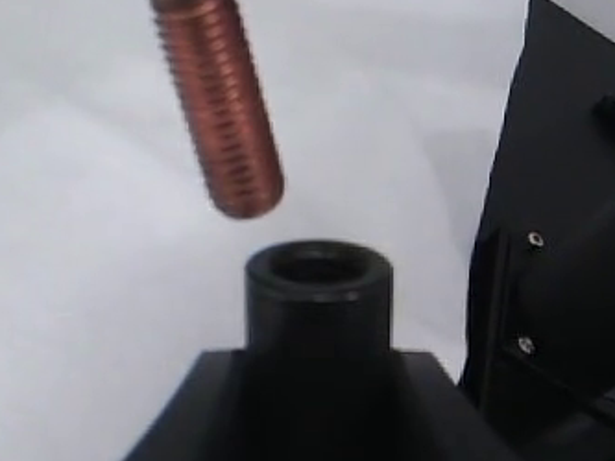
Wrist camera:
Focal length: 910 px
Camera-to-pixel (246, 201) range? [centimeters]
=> 12.6
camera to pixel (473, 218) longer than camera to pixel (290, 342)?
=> yes
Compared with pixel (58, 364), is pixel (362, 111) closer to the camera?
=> no
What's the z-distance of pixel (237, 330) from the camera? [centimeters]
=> 33.2
